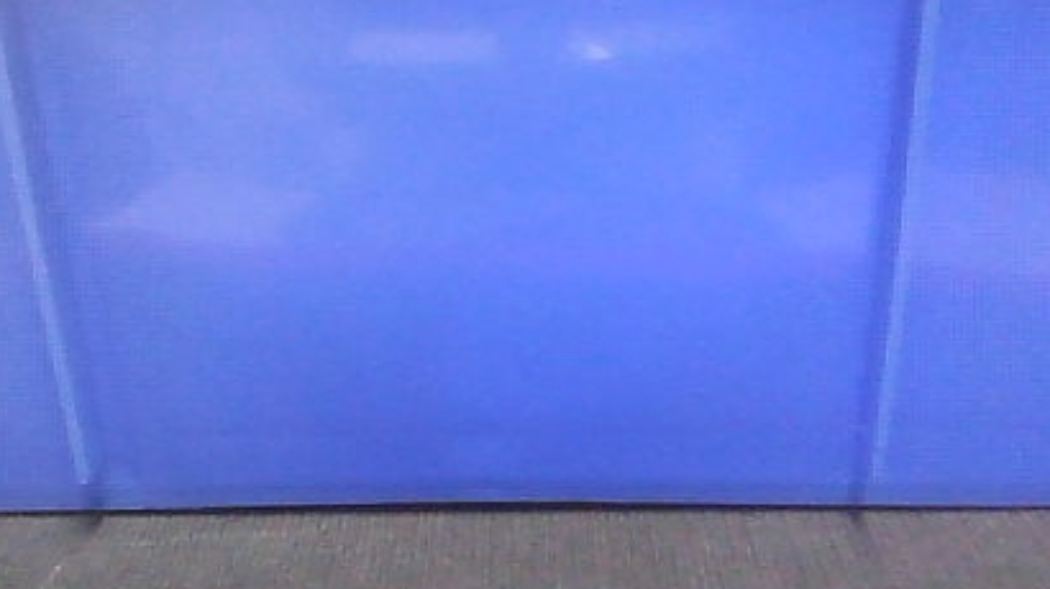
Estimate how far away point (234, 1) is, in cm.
26.5
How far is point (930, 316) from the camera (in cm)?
29.6
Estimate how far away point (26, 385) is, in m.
0.310
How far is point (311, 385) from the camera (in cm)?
30.4
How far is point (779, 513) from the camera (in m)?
0.319
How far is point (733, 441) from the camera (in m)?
0.308
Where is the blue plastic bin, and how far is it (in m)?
(736, 126), 0.274 m
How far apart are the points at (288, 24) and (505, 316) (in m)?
0.082
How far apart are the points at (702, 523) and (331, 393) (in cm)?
9.9
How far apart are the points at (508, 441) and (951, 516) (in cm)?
11.3
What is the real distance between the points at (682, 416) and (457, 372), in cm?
5.6
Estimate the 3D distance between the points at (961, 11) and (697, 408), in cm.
10.8
